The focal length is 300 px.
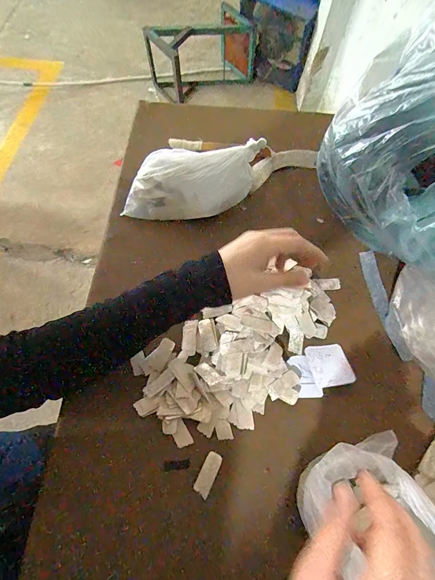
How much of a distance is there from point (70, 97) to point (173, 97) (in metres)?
0.553

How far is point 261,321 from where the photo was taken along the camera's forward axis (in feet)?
1.269

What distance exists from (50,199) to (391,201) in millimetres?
1411

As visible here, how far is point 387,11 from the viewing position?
1003 millimetres

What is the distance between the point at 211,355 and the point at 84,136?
151.2cm

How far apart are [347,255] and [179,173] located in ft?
0.915

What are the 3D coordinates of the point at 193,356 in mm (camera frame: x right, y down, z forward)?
(-31, 84, 377)

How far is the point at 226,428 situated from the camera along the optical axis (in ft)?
1.129

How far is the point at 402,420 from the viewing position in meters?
0.354

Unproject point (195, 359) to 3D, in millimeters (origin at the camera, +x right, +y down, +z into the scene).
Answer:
(-28, 88, 377)

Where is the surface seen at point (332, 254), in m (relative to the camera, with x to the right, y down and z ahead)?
(0.174, -0.054, 0.455)

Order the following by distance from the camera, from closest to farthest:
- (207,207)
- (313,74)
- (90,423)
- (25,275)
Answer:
(90,423)
(207,207)
(25,275)
(313,74)

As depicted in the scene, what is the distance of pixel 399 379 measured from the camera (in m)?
0.375

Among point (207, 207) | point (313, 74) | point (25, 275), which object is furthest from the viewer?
point (313, 74)

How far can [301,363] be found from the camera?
15.03 inches

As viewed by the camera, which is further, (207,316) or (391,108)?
(207,316)

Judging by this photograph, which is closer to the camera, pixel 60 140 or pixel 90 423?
pixel 90 423

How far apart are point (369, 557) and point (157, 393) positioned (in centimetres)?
24.3

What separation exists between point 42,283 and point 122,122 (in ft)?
2.952

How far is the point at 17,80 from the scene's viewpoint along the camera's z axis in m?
1.490

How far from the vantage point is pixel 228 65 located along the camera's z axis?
60.84 inches

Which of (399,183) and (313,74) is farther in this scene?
(313,74)

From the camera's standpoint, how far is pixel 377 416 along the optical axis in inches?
14.22
